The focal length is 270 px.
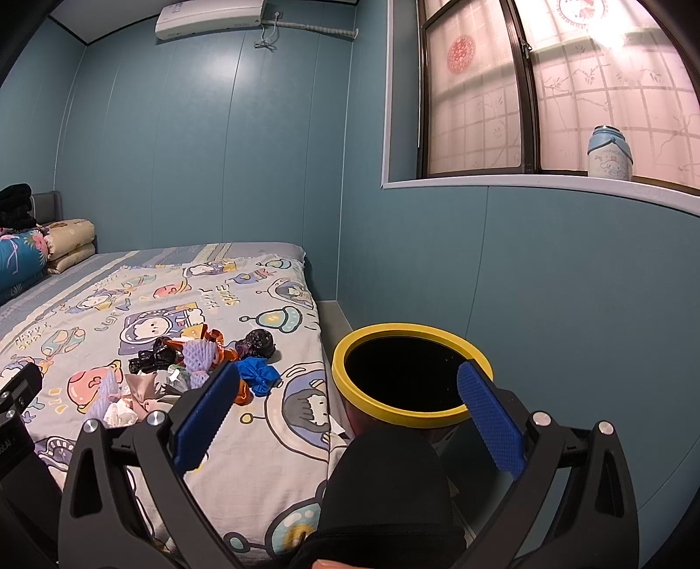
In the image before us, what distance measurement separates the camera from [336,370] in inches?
15.48

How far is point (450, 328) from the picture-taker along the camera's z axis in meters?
0.69

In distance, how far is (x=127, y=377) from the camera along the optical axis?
313mm

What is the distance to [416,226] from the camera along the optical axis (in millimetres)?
870

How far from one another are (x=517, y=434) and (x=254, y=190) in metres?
1.98

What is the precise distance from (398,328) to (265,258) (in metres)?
0.95

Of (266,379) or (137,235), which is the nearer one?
(266,379)

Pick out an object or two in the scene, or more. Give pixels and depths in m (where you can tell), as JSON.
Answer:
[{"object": "curtained window", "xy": [569, 86]}, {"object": "yellow-rimmed bin", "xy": [372, 400], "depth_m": 0.338}]

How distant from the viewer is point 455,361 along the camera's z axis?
49.2 centimetres

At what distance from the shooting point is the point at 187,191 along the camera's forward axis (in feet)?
5.33

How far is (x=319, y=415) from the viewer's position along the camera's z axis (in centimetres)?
38.0

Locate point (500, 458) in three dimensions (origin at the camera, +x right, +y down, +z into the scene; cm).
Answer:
(5.0, 5.8, 6.5)

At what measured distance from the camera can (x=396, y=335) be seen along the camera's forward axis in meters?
0.54

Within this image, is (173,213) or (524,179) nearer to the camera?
(524,179)

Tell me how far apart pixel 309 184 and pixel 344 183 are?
256 millimetres

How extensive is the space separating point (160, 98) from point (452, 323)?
2.40 metres

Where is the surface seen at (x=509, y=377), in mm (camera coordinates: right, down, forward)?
(335, 194, 468)

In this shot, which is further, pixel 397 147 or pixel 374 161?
pixel 374 161
